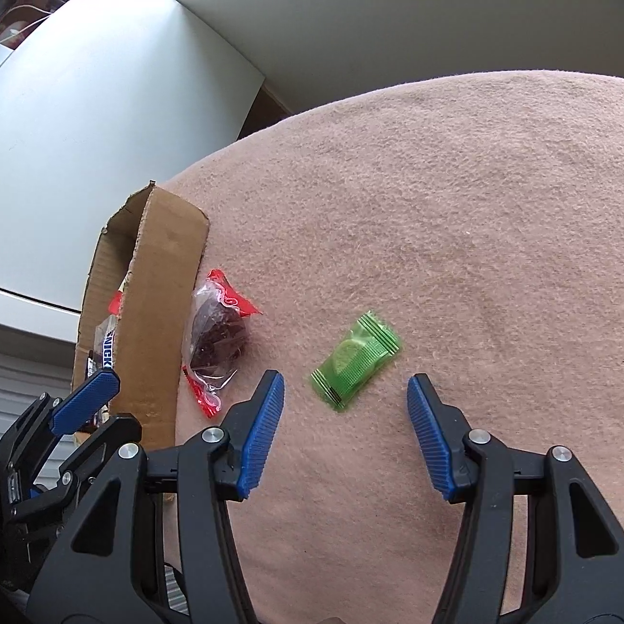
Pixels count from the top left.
1. how far away is the small green packet from the camera in this shot
Give it in centimetres. Round it. Digits only.
13
2. Along whichever side is longest, how long is the small green packet? Give it in centimetres. Round it. Digits only.
5
3. gripper aperture needed for the small green packet? Give it in centimetres. Round it. Digits only.
2
